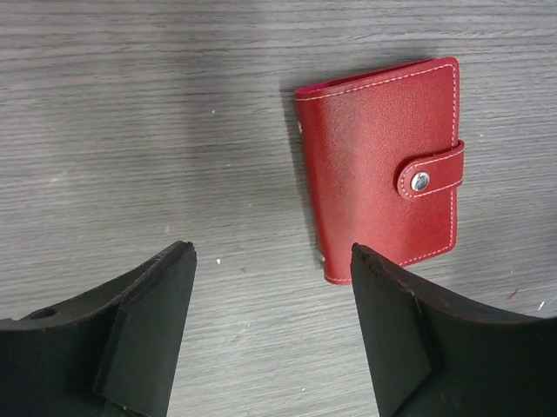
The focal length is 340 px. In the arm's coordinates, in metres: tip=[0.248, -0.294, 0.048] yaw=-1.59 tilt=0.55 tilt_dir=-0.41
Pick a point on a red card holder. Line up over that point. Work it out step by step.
Red card holder: pixel (384, 149)
Where the gripper would land: (257, 222)
Offset right in the image ≈ 0.056 m
Offset up in the image ≈ 0.040 m
Image right, in the arm's axes = (cos(yaw), sin(yaw)) = (cos(-1.59), sin(-1.59)) = (-0.019, -1.000)
Image up, in the arm's axes = (-sin(yaw), cos(yaw)) = (1.000, -0.019)
Move = offset right × image right + offset up × image up = 0.056 × (-0.019, -1.000) + 0.040 × (1.000, -0.019) = (0.039, -0.057) m
Goal = tip + move = (0.248, -0.294) + (0.039, -0.057) = (0.287, -0.351) m
Length of the move = √(0.039² + (-0.057)²) = 0.069 m
Lined up before moving (within 0.02 m)? 0.069 ≥ 0.02, so no
